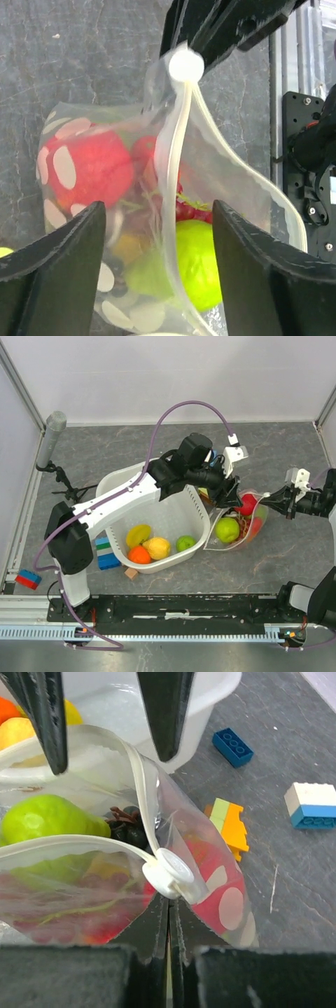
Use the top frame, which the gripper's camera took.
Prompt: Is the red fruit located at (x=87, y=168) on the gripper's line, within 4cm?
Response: No

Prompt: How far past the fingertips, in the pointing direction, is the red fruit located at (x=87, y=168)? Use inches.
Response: 1.9in

